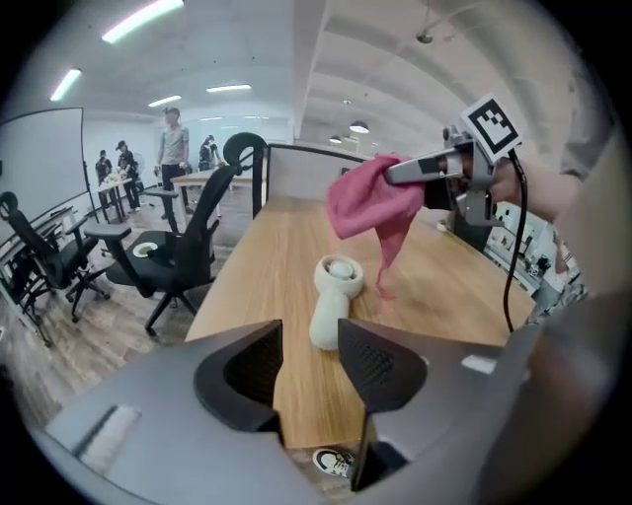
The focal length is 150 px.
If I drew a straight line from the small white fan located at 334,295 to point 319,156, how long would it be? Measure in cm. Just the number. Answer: 70.9
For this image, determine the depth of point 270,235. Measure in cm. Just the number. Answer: 36.2
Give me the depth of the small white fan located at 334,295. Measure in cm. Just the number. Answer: 18.9
